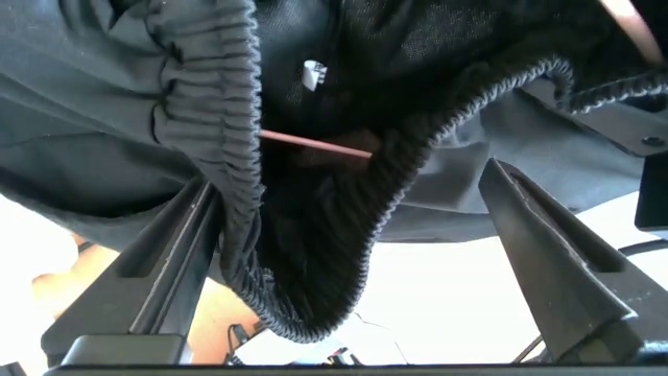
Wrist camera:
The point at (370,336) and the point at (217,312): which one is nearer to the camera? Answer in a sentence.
It looks like the point at (370,336) is nearer.

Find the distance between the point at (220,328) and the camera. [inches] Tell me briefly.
About 43.6 inches from the camera.

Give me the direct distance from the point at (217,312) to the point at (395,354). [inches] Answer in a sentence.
My estimate is 23.0 inches.

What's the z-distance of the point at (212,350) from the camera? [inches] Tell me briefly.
42.2 inches or so.

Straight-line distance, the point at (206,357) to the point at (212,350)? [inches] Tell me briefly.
Roughly 1.1 inches in a straight line.

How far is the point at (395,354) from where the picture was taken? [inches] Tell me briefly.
Maybe 38.4 inches.

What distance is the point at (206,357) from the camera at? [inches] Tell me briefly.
Maybe 41.9 inches.

